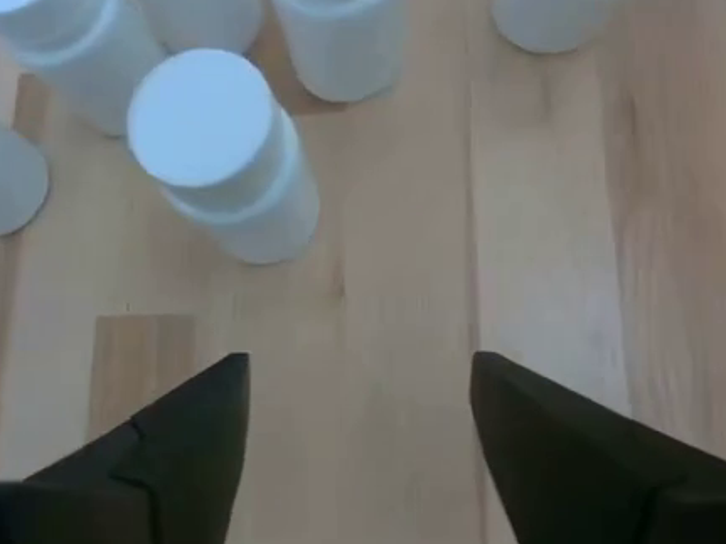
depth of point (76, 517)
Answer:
The camera is 1.6 inches from point (76, 517).
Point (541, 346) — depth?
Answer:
Looks like 7.1 inches.
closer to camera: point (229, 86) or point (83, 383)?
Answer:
Closer: point (229, 86)
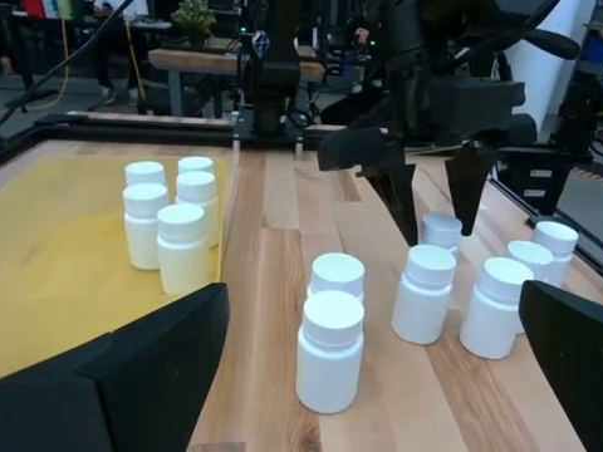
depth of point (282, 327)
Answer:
The camera is 12.8 inches from point (282, 327).
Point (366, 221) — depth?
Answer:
Looks like 19.5 inches.
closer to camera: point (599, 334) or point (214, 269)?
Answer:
Closer: point (599, 334)
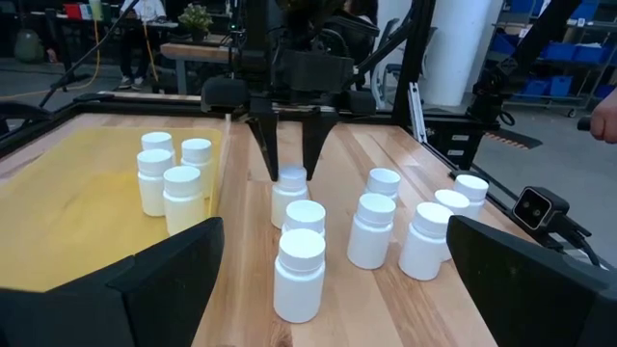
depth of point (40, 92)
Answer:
The camera is 121.8 inches from point (40, 92).
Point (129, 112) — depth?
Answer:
Looks like 27.6 inches.
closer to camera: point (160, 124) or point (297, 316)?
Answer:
Closer: point (297, 316)
